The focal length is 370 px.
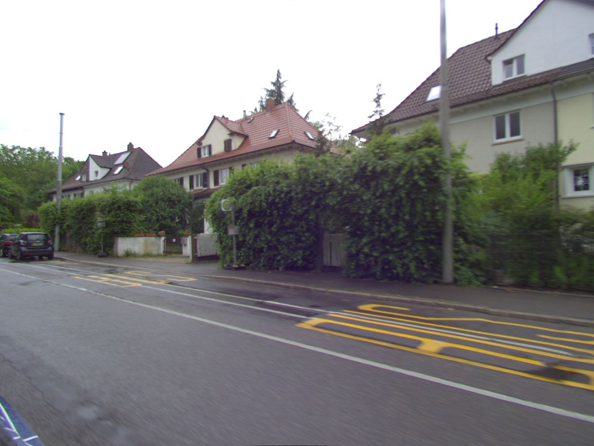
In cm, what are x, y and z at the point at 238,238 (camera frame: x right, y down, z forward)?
(-216, 55, 1361)

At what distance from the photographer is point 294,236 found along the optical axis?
1211 centimetres

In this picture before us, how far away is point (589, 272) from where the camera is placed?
763cm

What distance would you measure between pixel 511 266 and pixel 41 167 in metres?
81.6

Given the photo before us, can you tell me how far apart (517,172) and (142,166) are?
42.7 metres

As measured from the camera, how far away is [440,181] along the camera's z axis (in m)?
8.76

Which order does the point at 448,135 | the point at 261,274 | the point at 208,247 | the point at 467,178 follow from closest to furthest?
the point at 448,135, the point at 467,178, the point at 261,274, the point at 208,247

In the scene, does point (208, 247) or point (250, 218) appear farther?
point (208, 247)

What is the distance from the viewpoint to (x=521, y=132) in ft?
53.2

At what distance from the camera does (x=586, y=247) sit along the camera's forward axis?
7.73 meters

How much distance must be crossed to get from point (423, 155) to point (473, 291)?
324 cm

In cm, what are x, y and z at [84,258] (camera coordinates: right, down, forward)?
(-1239, 198, 2145)

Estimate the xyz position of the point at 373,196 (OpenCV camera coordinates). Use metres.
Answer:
(2.05, -0.69, 9.94)

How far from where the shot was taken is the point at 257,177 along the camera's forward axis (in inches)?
546

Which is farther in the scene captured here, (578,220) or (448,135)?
(448,135)

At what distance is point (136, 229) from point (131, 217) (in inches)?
36.6

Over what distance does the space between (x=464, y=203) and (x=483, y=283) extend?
1920 millimetres

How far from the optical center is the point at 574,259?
308 inches

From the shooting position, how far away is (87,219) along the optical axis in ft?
75.0

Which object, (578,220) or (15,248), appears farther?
(15,248)

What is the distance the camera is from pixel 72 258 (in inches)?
842

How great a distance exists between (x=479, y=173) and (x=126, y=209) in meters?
18.7

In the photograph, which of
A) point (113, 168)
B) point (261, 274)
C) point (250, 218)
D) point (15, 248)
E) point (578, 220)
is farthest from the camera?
point (113, 168)
